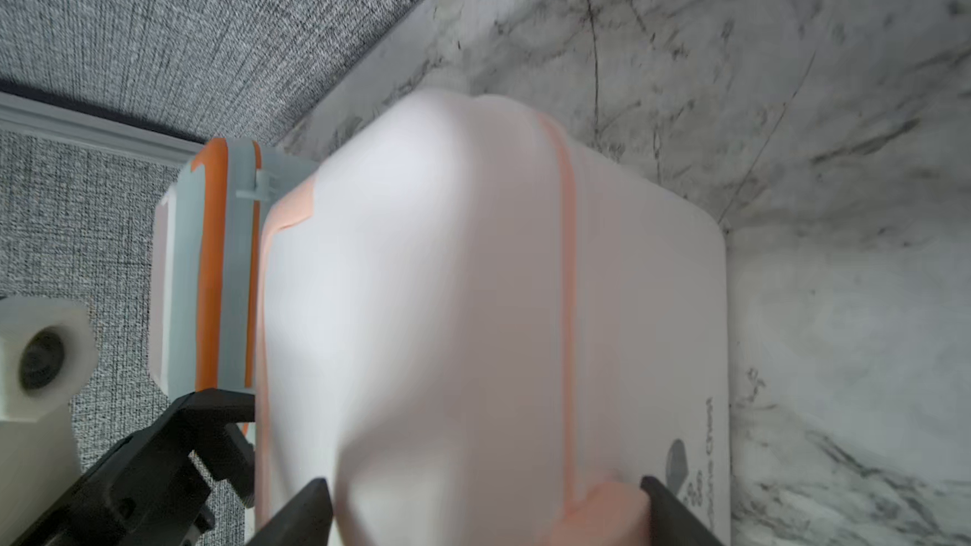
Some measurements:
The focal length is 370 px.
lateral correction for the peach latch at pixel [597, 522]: Right by 0.023 metres.
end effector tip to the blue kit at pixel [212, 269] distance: 0.265 metres.
